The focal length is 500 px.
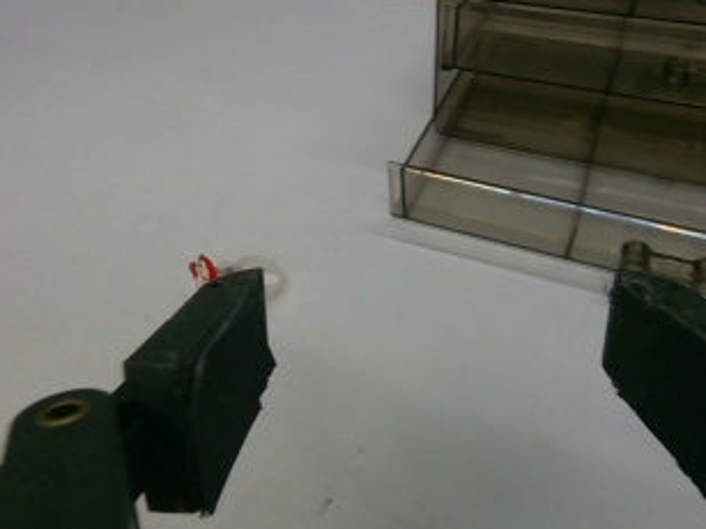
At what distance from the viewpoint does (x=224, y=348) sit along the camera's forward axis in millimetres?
75

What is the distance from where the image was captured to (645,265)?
17.7 cm

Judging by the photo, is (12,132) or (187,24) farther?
(187,24)

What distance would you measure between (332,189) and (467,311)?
0.095 m

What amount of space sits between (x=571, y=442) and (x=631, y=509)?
23 mm

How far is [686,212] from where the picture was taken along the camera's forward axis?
0.694 feet

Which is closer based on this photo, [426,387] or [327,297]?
[426,387]

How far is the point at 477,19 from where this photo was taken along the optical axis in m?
0.220

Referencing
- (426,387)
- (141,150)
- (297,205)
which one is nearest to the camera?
(426,387)

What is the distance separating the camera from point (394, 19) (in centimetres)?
38.3

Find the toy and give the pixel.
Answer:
(208, 270)

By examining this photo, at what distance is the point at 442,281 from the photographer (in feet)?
0.653

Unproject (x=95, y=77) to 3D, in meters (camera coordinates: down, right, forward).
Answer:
(-0.127, -0.173, 0.352)

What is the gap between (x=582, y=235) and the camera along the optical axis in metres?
0.186

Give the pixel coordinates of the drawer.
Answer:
(596, 201)

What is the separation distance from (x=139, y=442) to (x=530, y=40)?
0.219 meters

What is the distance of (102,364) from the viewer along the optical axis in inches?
7.36

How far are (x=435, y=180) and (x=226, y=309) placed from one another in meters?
0.137

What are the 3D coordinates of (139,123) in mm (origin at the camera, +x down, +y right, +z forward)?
(-83, -125, 304)
